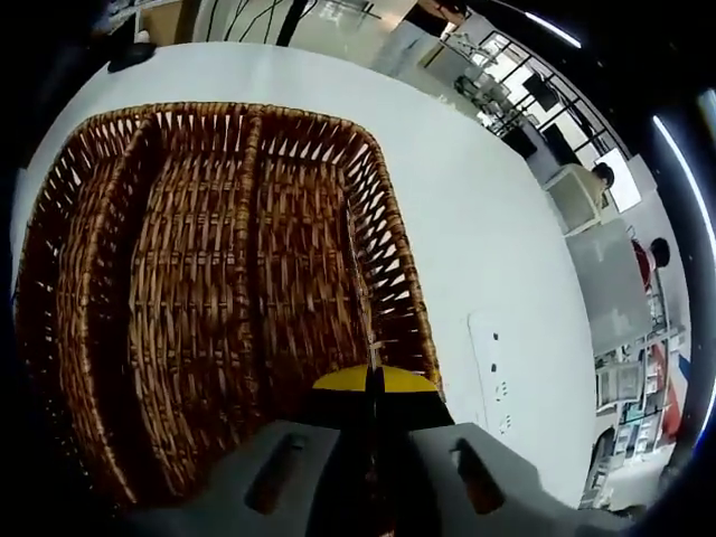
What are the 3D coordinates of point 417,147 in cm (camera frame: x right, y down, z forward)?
(6.2, -15.3, 28.5)

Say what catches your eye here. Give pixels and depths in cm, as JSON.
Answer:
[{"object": "knife", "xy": [356, 280], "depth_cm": 15.3}, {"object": "basket", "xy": [224, 291], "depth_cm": 11.3}]

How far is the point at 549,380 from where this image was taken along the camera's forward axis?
0.846 ft

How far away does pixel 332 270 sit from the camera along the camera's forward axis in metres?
0.15

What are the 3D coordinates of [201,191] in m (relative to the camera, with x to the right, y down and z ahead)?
(-0.114, -0.047, 0.124)

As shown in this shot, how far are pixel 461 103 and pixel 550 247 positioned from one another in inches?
173.74

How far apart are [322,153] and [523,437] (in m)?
0.39

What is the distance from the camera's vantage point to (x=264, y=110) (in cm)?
11.5

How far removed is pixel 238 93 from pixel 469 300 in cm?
33.1

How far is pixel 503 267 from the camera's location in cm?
27.9

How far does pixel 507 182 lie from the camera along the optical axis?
0.43m

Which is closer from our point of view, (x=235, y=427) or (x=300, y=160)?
(x=235, y=427)

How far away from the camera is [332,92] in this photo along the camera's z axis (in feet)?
0.82

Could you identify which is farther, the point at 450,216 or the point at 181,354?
the point at 450,216

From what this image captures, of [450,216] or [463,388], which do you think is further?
[450,216]

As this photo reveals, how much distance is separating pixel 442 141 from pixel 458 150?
0.04 metres

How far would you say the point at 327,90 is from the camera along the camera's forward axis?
0.25 m

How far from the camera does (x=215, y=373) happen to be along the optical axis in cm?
9.4
